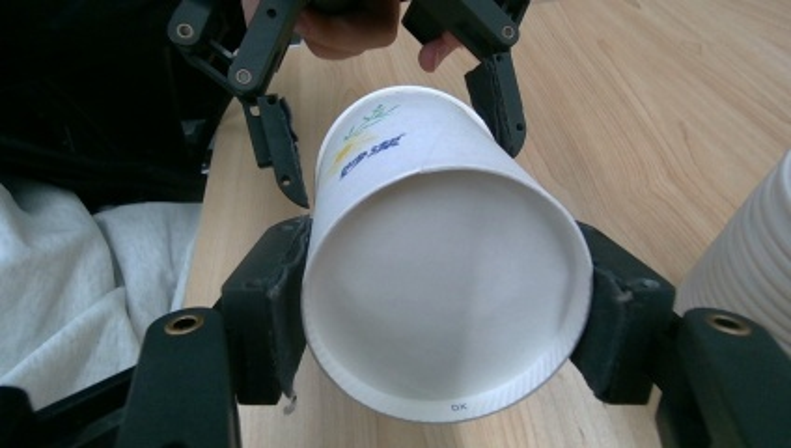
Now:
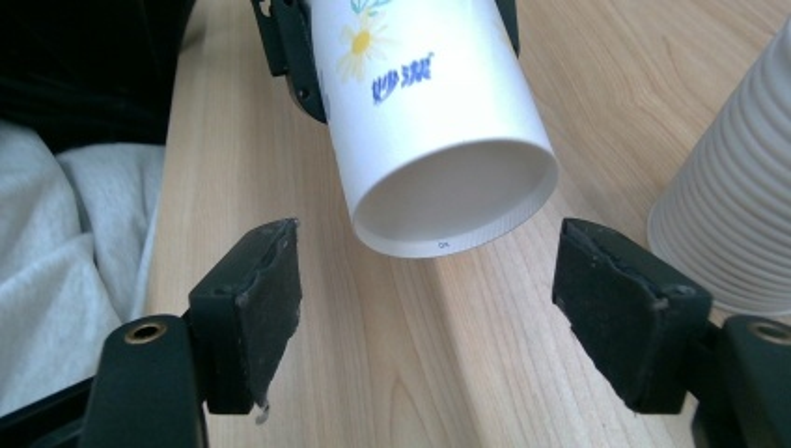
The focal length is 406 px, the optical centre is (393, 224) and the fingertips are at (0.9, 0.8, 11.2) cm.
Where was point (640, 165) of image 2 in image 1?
[654, 254]
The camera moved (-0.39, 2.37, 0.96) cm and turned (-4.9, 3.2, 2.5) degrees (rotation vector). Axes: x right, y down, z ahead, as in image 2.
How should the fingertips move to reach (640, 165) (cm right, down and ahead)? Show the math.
In image 1: (654, 254)
Lens distortion: small
Without the rotation = (654, 254) rotated by (4.9, -3.2, -2.5) degrees = (623, 208)
Shift in y = 208 - 165 = 43 px
Pixels from centre = 208 - 224 = -16 px
Depth = (focal length · move down - pixels from centre · move ahead) / shift = (406 · 2.37 - (-16) · 0.96) / 43 = (962.22 - (-15.36)) / 43 = 977.58 / 43 = 22.7 cm
Right of the camera ≈ 14.0 cm
Down from the camera ≈ -3.4 cm
Offset = (right, down, depth) - fingertips = (14.0, -3.4, 22.7) - (0.9, 0.8, 11.2) = (13.1, -4.2, 11.5) cm
Would closing now pinch that exact spot? no
